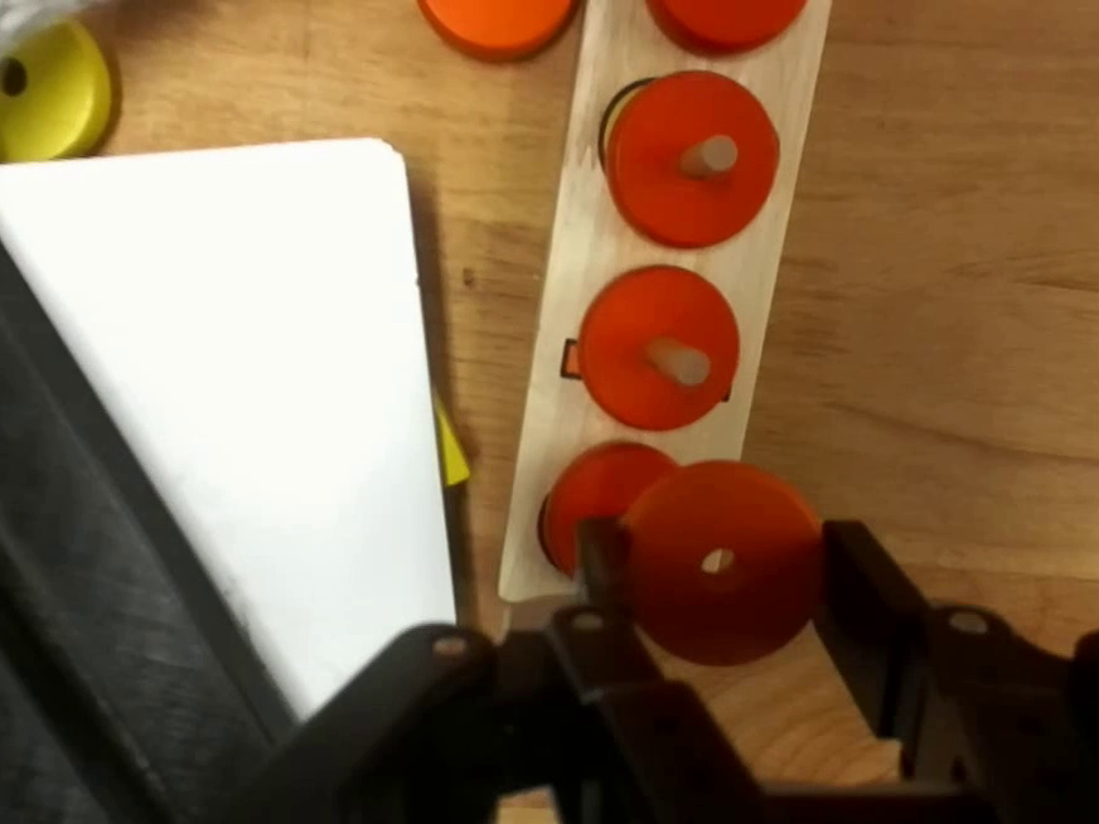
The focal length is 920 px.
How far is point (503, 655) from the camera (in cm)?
12.5
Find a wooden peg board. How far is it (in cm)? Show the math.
Pixel: (629, 52)
Endpoints: (545, 282), (768, 316)
Apparent size = √((768 - 545)² + (316 - 282)²) = 226 px
Physical size ≈ 5.3 cm
Depth = focal length × physical size / apparent size = 920 × 5.3 / 226 = 21.6 cm
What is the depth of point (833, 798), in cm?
9.6
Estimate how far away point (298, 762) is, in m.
0.097
